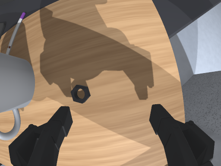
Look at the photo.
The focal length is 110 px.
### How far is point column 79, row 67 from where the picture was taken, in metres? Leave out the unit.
0.130

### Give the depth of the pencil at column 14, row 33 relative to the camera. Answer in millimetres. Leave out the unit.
133

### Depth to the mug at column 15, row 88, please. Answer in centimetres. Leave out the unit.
9.5

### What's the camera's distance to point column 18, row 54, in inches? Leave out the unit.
5.4

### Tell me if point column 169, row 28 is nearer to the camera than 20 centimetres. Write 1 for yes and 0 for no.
1

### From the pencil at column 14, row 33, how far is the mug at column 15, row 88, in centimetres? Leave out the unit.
12.3

